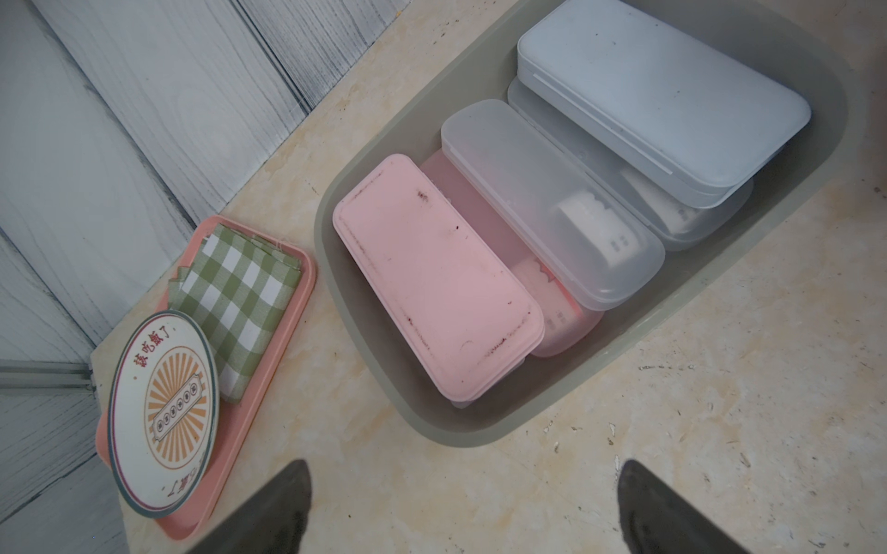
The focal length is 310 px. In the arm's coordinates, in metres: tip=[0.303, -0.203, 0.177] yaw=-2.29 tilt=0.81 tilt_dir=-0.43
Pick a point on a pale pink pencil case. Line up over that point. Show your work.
Pale pink pencil case: at (466, 314)
Where the gripper would land: (503, 428)
Gap right in the image ~ -0.023 m
Gap up in the image ~ 0.069 m
Image right, in the arm's axes = (cos(yaw), sin(yaw)) = (cos(-2.29), sin(-2.29)) = (-0.659, -0.752)
Image up, in the arm's axes = (-sin(yaw), cos(yaw)) = (0.752, -0.659)
Move = gap right * image right + gap up * image up = -0.023 * (-0.659, -0.752) + 0.069 * (0.752, -0.659) = (0.067, -0.028) m
Target = tip + move = (0.303, -0.203) + (0.067, -0.028) = (0.370, -0.231) m
Length of the move = sqrt(0.067**2 + (-0.028)**2) = 0.073 m
Lined up to begin with (within 0.02 m)? 0.073 >= 0.02, so no
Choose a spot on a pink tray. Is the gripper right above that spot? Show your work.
Pink tray: at (180, 524)
Where the gripper would land: (503, 428)
Gap right in the image ~ -0.342 m
Gap up in the image ~ -0.100 m
Image right, in the arm's axes = (cos(yaw), sin(yaw)) = (cos(-2.29), sin(-2.29)) = (-0.659, -0.752)
Image up, in the arm's axes = (-sin(yaw), cos(yaw)) = (0.752, -0.659)
Move = gap right * image right + gap up * image up = -0.342 * (-0.659, -0.752) + (-0.100) * (0.752, -0.659) = (0.150, 0.323) m
Target = tip + move = (0.303, -0.203) + (0.150, 0.323) = (0.453, 0.120) m
Length of the move = sqrt(0.150**2 + 0.323**2) = 0.356 m
Lined up (within 0.02 m)? 0.356 >= 0.02, so no
